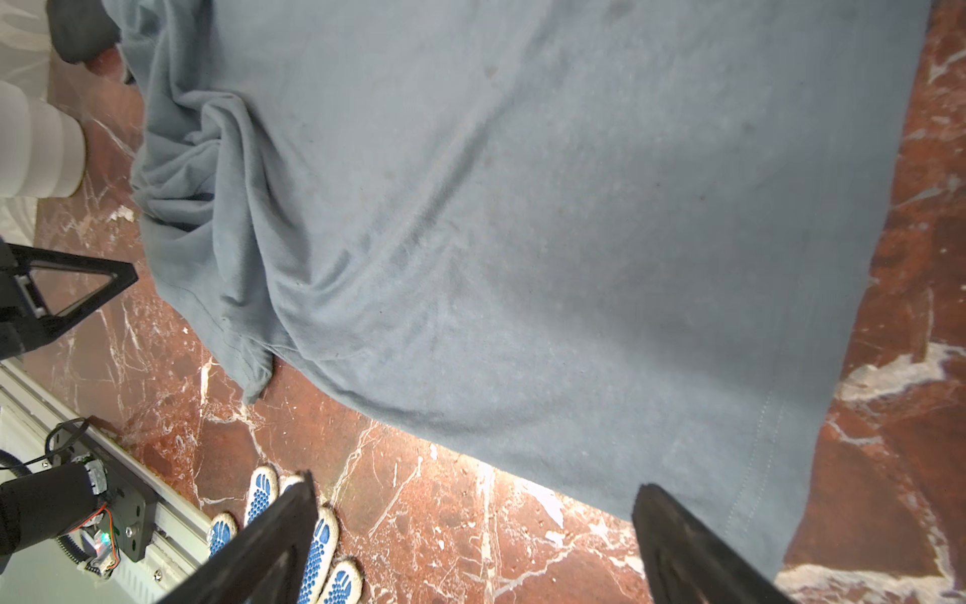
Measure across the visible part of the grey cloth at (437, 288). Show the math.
Actual span: about 51.2 cm
Edge pixels: (157, 288), (864, 288)
Span in the image = 864 - 157 = 707 px
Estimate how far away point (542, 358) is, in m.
0.19
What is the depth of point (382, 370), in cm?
23.4
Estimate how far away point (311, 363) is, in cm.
26.0
